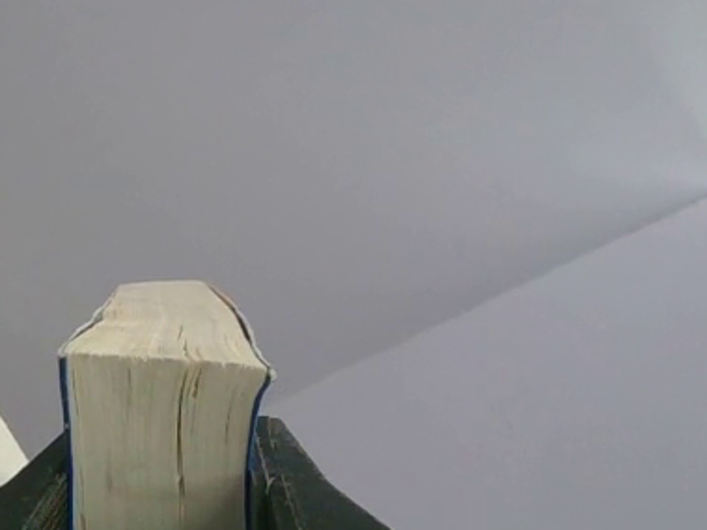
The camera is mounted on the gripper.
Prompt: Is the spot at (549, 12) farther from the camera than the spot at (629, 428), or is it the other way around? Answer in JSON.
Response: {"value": "spot at (629, 428)"}

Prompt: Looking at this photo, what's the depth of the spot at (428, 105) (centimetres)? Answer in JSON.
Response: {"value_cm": 60.6}

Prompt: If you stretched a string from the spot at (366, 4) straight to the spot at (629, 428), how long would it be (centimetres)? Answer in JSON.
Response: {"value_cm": 42.8}

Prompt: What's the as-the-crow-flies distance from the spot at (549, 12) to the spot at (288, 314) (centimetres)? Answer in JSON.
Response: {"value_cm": 31.1}

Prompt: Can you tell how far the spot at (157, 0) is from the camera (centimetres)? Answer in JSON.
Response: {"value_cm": 45.4}

